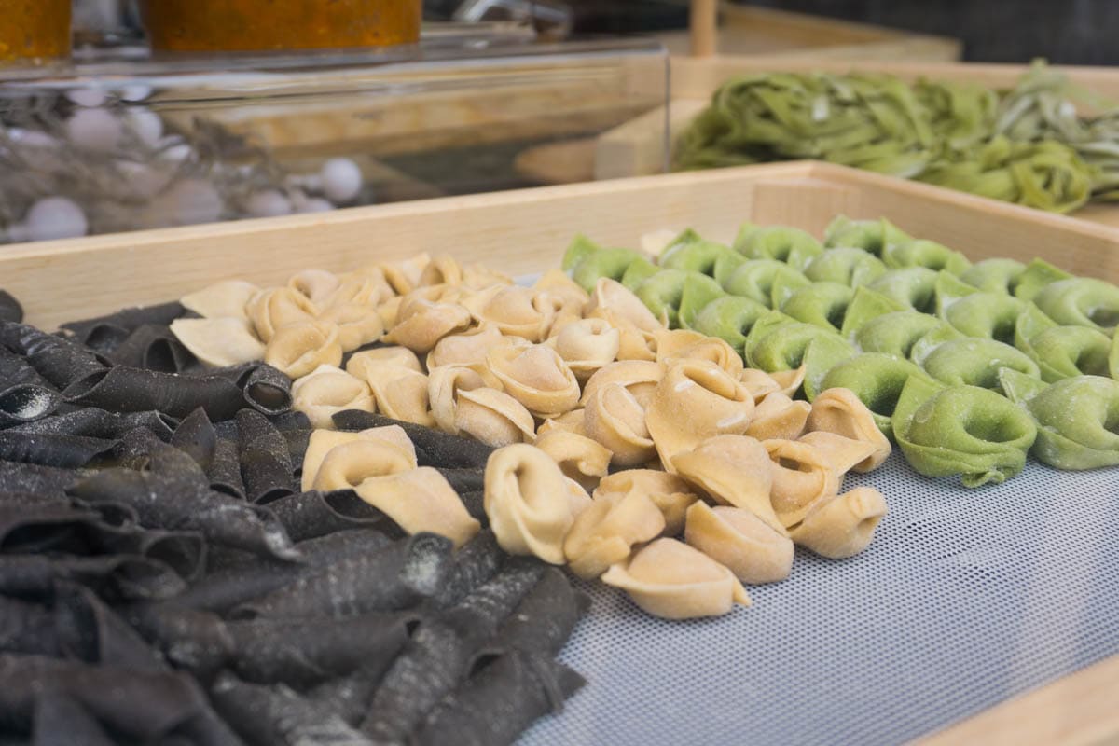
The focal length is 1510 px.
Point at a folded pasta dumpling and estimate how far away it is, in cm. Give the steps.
Position in the image: (677, 582)
Edges: (608, 570), (749, 596)
Size in pixels = √((749 − 608)² + (596 − 570)²) = 143 px
Actual size ≈ 4.2 cm
Distance = focal length × actual size ÷ size in pixels = 1510 × 4.2 ÷ 143 = 44.3 cm
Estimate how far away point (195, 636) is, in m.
0.404
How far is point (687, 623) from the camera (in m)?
0.443
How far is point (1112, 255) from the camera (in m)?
0.592
